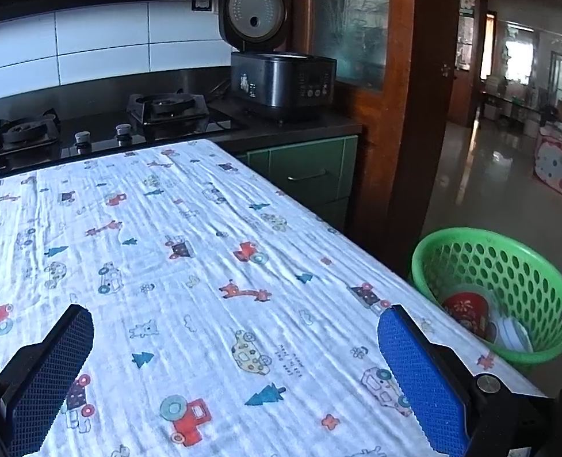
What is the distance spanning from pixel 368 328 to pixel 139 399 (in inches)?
7.99

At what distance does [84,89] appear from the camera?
3.204ft

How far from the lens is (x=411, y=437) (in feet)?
0.699

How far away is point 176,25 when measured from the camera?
1057 mm

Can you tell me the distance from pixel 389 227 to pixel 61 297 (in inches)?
40.53

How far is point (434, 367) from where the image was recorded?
0.081m

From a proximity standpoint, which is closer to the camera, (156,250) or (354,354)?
(354,354)

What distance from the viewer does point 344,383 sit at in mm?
257

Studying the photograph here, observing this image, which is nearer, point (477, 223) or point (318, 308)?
point (318, 308)

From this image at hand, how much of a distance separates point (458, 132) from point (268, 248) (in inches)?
184.04

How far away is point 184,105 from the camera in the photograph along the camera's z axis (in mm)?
948

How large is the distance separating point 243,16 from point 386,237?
86.3cm

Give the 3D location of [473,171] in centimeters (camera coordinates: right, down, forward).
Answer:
(182.0, -49.5, 295.1)

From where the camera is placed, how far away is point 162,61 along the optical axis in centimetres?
109.7

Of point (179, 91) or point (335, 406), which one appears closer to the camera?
point (335, 406)

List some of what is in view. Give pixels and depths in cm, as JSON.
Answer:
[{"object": "gas hob", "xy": [101, 130], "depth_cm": 85.3}, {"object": "rice cooker", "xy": [282, 79], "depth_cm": 88.1}, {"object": "cartoon-print tablecloth", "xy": [118, 274], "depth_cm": 34.5}]

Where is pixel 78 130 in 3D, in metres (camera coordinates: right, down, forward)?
(-0.563, -0.271, 0.852)

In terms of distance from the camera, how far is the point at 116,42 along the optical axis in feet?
3.192
